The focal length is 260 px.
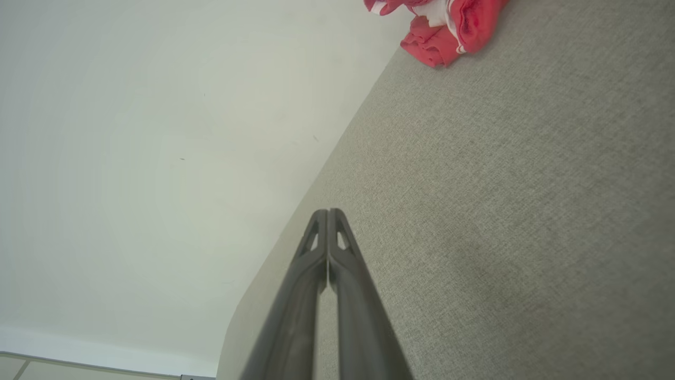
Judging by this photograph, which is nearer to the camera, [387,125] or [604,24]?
[604,24]

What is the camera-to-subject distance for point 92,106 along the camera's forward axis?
0.489m

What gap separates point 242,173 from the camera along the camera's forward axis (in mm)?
622

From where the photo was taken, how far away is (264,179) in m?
0.636

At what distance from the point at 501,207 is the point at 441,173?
0.059m

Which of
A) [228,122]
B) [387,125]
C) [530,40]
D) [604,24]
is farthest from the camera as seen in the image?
[228,122]

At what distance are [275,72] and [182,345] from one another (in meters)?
0.994

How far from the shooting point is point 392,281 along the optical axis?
0.205 meters

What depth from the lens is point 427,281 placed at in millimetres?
177

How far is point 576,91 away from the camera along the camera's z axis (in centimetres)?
13.9

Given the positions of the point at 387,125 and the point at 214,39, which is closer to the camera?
the point at 387,125

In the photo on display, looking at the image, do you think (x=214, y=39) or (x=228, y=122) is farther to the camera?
(x=228, y=122)

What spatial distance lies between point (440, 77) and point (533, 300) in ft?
0.743

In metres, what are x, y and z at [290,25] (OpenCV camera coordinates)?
(-0.089, -0.349, 0.480)

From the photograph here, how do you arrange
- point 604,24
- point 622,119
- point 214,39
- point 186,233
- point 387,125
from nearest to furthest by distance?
point 622,119, point 604,24, point 387,125, point 214,39, point 186,233

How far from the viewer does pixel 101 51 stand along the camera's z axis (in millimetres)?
439

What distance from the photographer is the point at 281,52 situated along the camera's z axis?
501 mm

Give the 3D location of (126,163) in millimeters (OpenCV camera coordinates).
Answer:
(-480, -107, 573)

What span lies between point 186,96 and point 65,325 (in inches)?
35.64

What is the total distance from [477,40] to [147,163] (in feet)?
2.185

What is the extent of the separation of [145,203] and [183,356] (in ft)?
2.230

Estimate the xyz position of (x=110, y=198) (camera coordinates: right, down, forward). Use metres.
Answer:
(-0.554, -0.029, 0.612)

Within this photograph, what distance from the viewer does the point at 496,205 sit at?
0.156 meters
